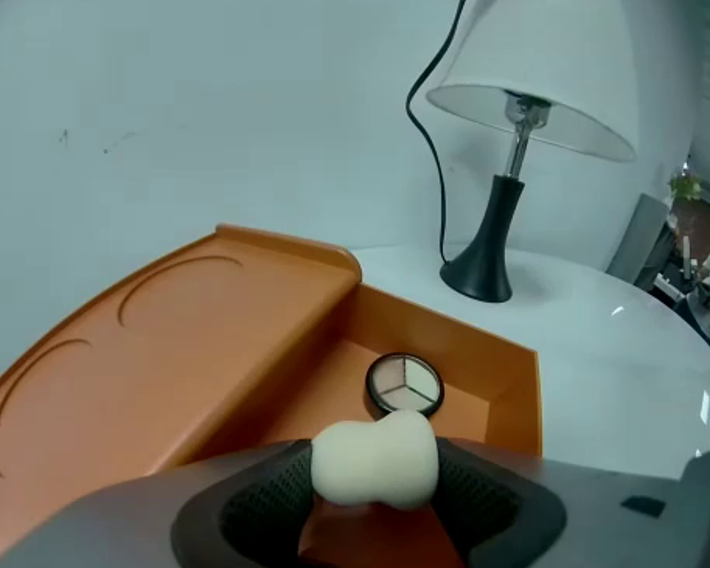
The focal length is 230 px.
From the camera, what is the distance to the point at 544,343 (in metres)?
0.20

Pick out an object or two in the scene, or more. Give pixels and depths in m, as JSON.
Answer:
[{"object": "round compact", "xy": [406, 384], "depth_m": 0.134}, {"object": "cream makeup sponge", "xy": [373, 463], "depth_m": 0.068}, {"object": "box", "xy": [497, 373], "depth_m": 0.126}]

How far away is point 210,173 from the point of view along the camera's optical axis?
0.25m

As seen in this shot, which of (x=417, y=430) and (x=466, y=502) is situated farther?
(x=417, y=430)

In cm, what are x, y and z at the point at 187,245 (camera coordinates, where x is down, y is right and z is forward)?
(-3.5, -13.5, 17.3)

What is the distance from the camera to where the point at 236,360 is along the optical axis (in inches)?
3.44

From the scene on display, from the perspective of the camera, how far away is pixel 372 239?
1.192 ft

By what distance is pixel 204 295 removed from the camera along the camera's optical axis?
0.13m

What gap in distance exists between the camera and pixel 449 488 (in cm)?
5.9

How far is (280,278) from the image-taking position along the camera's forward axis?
0.14m

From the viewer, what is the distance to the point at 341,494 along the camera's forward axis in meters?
0.07

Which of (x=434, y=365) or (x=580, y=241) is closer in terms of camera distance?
(x=434, y=365)

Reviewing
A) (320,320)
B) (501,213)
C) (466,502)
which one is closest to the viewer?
(466,502)

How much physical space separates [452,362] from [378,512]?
10.1cm

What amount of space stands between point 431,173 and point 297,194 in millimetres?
196

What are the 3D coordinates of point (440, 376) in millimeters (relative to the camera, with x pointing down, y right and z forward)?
(65, 61, 151)

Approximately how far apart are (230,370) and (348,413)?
8.0cm

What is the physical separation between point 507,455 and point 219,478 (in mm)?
91
